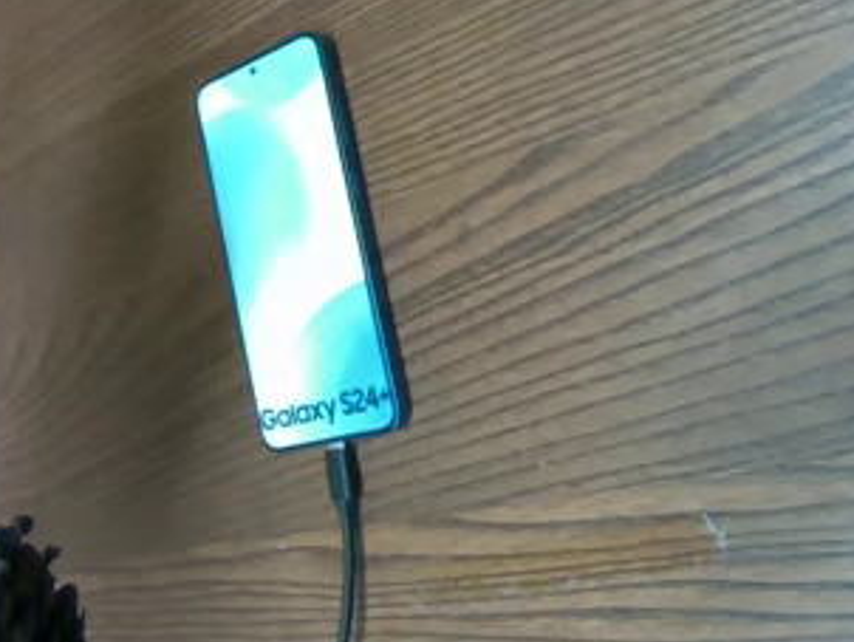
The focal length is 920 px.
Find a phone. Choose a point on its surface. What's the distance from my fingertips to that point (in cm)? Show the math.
Where the fingertips would meet: at (538, 601), depth ~ 9.5 cm
Phone: at (312, 309), depth ~ 36.2 cm
Ahead = object depth - fingertip depth = 36.2 - 9.5 = 26.7 cm
Right of the fingertips ~ -9.0 cm
Down from the fingertips ~ -1.7 cm
Straight-line distance = sqrt(ahead**2 + right**2 + down**2) = sqrt(26.7**2 + (-9.0)**2 + (-1.7)**2) = 28.2 cm
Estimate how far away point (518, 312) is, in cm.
32.5
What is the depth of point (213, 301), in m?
0.402
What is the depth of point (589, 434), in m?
0.312
